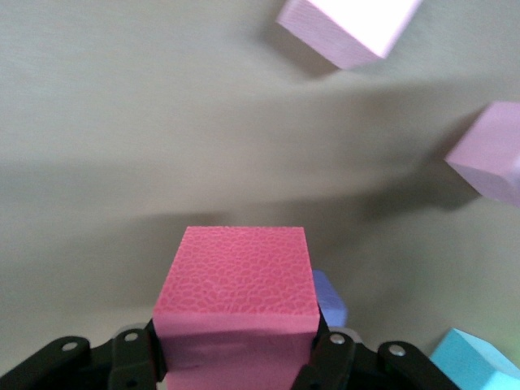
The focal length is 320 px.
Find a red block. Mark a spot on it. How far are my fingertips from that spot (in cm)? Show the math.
Where the fingertips would meet: at (242, 317), depth ≈ 16.4 cm
Red block: at (237, 313), depth ≈ 11.6 cm
Ahead = object depth - fingertip depth = 11.6 - 16.4 = -4.8 cm
Right of the fingertips ≈ 0.1 cm
Down from the fingertips ≈ -2.0 cm
Distance = √(ahead² + right² + down²) = √((-4.8)² + 0.1² + (-2.0)²) = 5.2 cm
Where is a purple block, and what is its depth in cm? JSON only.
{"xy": [484, 158], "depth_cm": 24.4}
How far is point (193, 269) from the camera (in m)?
0.14
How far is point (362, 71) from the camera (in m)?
0.24
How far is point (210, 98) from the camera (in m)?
0.23
